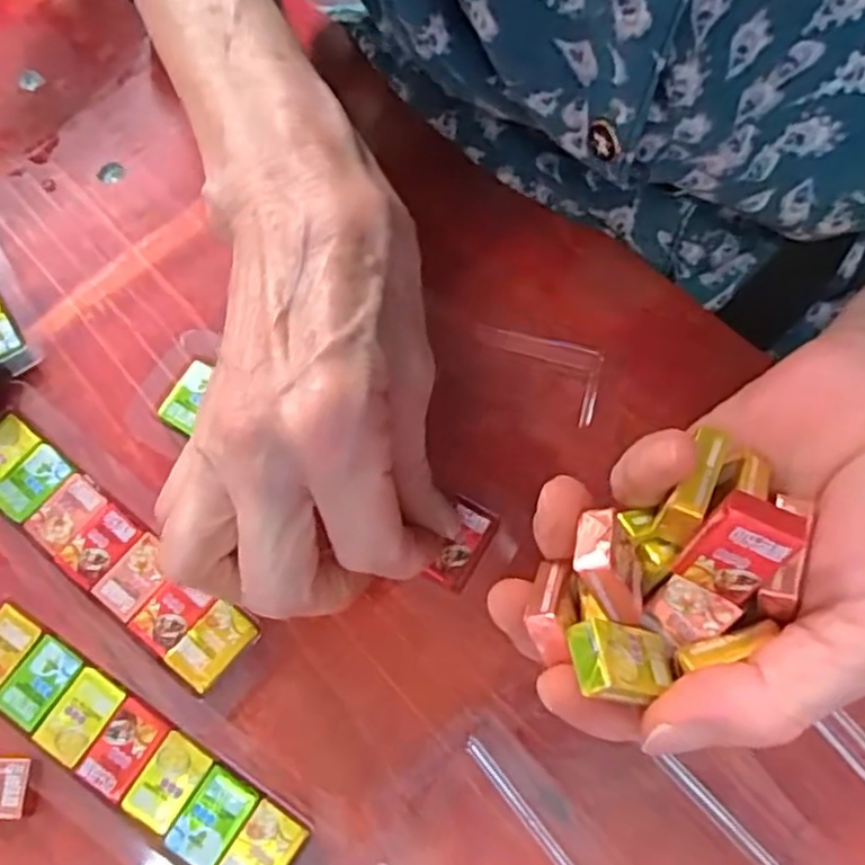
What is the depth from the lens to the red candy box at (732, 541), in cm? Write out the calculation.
Edges: (702, 524), (788, 566)
Real size parallel to the image plane ≈ 2.1 cm
Size in the image = √((788 - 702)² + (566 - 524)²) = 96 px
Focal length ≈ 750 px
Depth = focal length · real size / size in the image = 750 · 2.1 / 96 = 16.4 cm
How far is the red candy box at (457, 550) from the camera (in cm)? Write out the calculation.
Edges: (481, 506), (441, 585)
Real size parallel to the image plane ≈ 2.8 cm
Size in the image = √((481 - 441)² + (585 - 506)²) = 89 px
Depth = focal length · real size / size in the image = 750 · 2.8 / 89 = 23.6 cm
